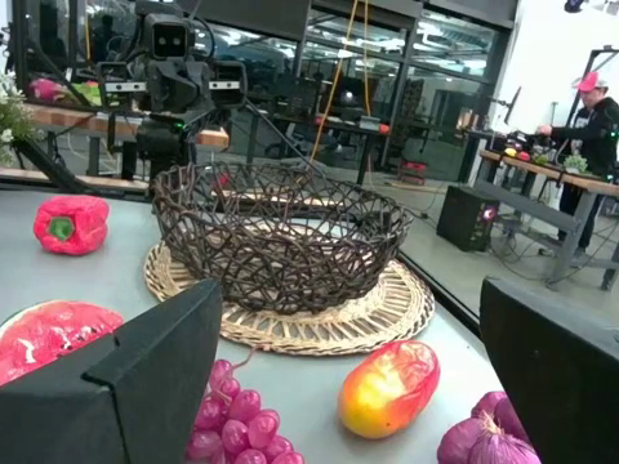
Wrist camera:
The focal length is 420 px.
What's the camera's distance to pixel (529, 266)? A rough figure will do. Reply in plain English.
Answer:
Looking through the camera, pixel (529, 266) is about 3.17 meters away.
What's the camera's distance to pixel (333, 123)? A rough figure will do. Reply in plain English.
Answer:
Looking through the camera, pixel (333, 123) is about 3.96 meters away.
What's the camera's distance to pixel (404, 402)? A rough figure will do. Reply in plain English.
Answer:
Looking through the camera, pixel (404, 402) is about 0.30 meters away.
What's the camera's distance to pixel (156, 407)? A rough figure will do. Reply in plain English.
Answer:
Looking through the camera, pixel (156, 407) is about 0.07 meters away.
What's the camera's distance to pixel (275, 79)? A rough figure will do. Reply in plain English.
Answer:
Looking through the camera, pixel (275, 79) is about 3.95 meters away.
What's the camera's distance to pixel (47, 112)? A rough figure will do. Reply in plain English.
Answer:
Looking through the camera, pixel (47, 112) is about 1.52 meters away.
